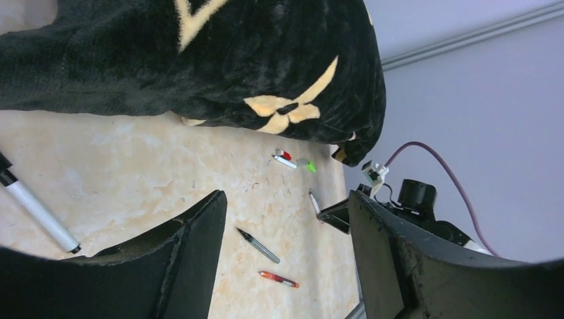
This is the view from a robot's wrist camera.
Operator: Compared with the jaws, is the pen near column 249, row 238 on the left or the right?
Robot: Left.
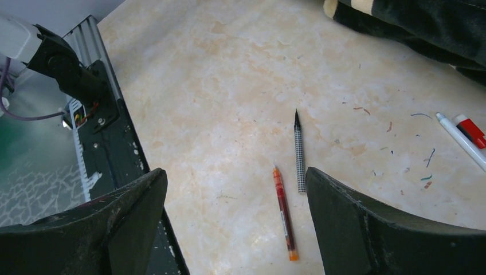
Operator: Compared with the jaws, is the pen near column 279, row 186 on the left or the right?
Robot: Right.
